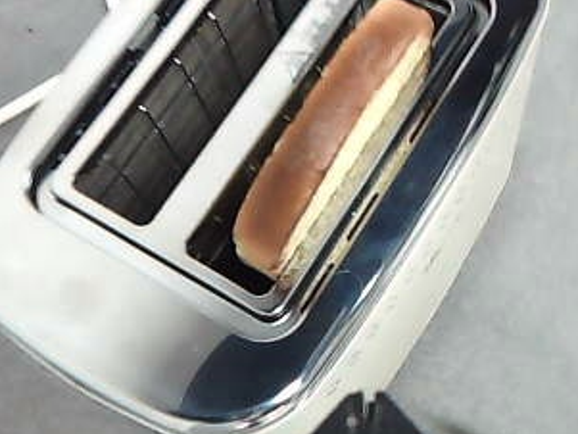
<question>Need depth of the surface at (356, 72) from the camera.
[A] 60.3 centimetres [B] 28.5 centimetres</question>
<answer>[B]</answer>
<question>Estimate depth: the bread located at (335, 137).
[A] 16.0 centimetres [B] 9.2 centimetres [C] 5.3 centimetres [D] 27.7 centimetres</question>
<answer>[D]</answer>
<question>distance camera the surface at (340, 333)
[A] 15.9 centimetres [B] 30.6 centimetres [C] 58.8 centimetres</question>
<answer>[B]</answer>
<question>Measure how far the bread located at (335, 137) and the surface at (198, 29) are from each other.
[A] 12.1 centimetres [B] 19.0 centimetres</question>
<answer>[A]</answer>
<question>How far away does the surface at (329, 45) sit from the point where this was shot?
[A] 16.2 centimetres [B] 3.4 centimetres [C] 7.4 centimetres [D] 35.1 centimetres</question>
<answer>[D]</answer>
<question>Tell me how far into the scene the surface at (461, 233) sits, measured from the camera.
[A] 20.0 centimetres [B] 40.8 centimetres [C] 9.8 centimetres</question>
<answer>[B]</answer>
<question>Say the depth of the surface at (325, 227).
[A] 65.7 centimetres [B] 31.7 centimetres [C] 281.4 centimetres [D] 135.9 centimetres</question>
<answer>[B]</answer>
